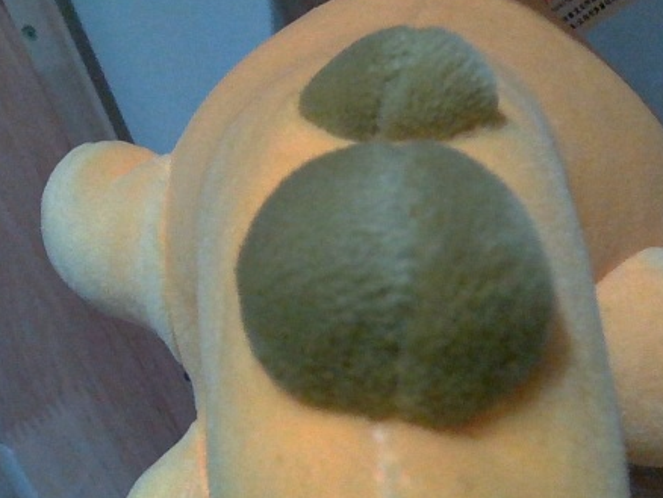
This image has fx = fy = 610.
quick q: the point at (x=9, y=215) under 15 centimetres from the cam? No.
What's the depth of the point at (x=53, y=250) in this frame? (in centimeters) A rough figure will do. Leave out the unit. 15
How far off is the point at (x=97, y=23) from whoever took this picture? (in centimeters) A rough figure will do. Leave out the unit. 51
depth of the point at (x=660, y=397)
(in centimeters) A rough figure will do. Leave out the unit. 10
